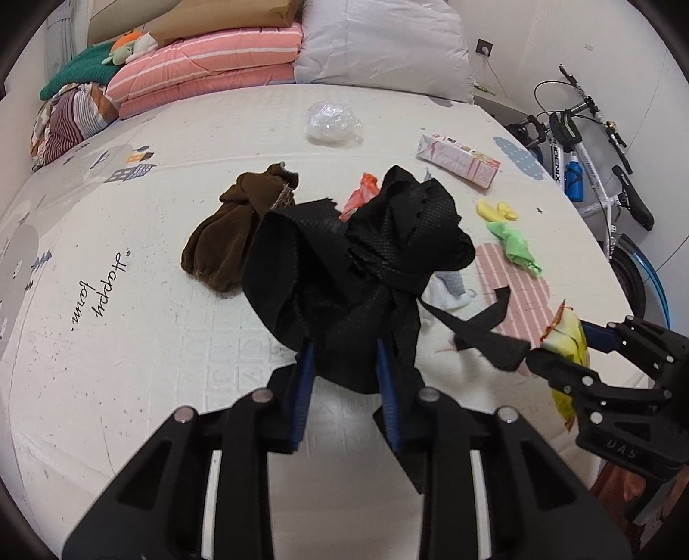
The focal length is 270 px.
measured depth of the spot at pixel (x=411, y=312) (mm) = 129
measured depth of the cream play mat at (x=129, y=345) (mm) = 171
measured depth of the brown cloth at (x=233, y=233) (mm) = 199
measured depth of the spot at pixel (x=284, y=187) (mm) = 208
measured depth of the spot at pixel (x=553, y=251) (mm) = 289
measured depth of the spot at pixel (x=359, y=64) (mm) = 486
